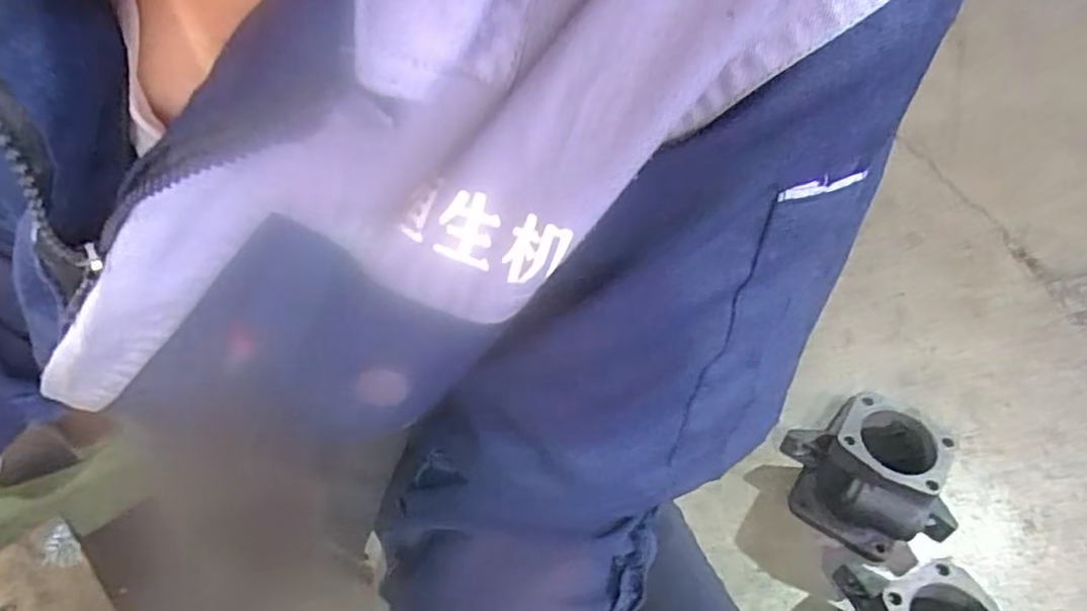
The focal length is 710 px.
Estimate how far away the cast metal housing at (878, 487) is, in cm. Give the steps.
Edge pixels: (779, 449), (954, 449)
Physical size ≈ 18.4 cm
Size in pixels = 954 − 779 = 175 px
Depth = focal length × physical size ÷ size in pixels = 710 × 18.4 ÷ 175 = 74.7 cm
